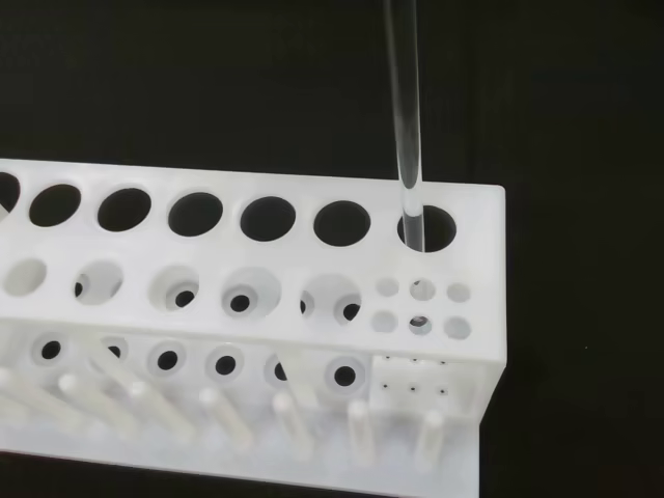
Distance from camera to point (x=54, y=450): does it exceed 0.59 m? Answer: no
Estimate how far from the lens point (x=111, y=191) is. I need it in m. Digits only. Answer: 0.253
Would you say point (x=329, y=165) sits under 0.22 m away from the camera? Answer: no
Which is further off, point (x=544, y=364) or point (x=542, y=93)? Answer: point (x=542, y=93)
